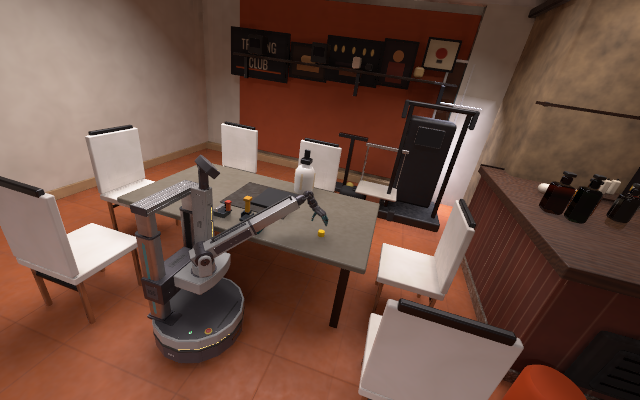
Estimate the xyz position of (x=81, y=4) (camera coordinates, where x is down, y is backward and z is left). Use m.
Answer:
(-2.270, -3.160, 2.770)

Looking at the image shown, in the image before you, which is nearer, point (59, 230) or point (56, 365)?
point (59, 230)

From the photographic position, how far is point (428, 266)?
7.810 feet

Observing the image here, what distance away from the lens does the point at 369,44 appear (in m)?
4.209

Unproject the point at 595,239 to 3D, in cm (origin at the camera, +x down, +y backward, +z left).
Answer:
(27.9, -192.4, -194.8)

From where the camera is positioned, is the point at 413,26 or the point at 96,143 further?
the point at 413,26

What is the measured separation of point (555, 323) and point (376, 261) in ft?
5.342

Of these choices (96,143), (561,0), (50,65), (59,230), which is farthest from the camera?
(50,65)

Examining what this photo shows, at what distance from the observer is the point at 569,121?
2780mm

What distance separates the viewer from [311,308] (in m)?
2.403

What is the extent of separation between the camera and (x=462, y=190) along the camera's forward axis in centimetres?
469.6

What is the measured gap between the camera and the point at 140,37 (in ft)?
12.896

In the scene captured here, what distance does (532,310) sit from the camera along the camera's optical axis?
1.831 m

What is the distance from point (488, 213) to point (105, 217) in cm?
433.2

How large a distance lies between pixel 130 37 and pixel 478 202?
5.117 meters

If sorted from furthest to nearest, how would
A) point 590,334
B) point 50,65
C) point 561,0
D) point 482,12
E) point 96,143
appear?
point 482,12
point 50,65
point 561,0
point 96,143
point 590,334

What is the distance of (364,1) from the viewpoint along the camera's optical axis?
13.748 ft

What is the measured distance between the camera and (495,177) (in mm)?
2995

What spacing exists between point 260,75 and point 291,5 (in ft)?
3.918

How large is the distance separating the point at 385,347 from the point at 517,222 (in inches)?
70.89

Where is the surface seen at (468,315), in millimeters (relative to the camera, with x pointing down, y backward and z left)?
(1093, -2576, -1405)

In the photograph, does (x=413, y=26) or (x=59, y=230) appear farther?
(x=413, y=26)

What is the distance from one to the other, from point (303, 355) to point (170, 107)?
4616 mm
